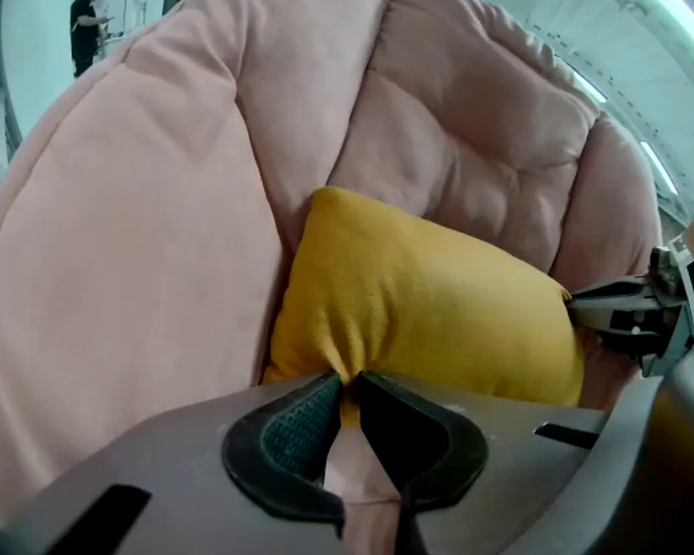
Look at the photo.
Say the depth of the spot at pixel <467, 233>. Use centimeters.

22.4 centimetres

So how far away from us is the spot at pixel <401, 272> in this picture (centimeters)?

11.1 centimetres

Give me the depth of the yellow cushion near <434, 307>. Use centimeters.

10.9 centimetres

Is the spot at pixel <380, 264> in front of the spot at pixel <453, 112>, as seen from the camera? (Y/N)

Y

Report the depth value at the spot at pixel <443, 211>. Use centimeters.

21.5 centimetres

